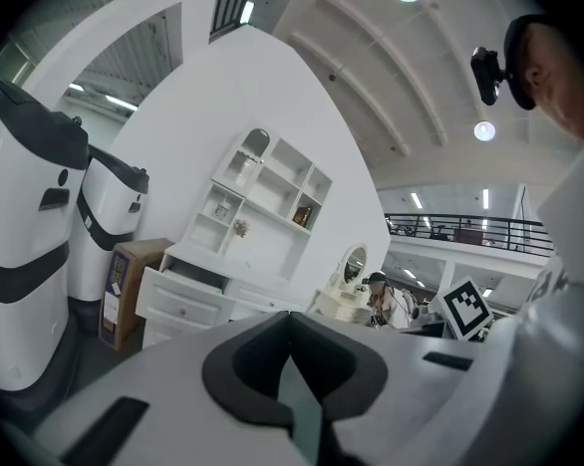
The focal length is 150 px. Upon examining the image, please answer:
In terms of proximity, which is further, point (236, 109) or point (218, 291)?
point (236, 109)

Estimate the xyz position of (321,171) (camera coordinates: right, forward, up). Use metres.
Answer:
(0.295, 1.447, 0.618)

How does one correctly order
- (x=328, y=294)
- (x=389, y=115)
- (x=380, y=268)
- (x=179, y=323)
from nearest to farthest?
(x=179, y=323), (x=328, y=294), (x=380, y=268), (x=389, y=115)

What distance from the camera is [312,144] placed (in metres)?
1.647

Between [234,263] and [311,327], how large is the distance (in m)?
1.165

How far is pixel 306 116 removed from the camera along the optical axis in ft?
5.182

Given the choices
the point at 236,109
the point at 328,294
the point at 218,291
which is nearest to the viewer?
the point at 218,291

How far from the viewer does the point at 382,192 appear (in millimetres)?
5213

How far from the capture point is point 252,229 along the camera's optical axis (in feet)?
4.676

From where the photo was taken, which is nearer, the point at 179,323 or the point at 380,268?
the point at 179,323

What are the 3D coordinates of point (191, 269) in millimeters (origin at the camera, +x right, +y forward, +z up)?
(-703, 922, -252)

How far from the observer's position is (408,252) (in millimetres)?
3720

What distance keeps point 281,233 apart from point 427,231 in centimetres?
468.4

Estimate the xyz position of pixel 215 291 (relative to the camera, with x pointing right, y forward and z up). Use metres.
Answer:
(-0.453, 0.800, -0.345)

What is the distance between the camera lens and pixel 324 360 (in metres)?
0.069

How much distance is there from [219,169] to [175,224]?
0.609 metres

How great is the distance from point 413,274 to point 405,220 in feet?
8.615

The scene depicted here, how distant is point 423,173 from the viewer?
3.987 meters

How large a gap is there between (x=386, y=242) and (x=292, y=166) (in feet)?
7.239

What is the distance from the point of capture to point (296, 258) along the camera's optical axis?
147.6cm

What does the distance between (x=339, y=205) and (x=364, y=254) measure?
0.905m

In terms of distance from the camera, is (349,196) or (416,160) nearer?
(349,196)

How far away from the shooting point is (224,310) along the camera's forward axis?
55.7cm
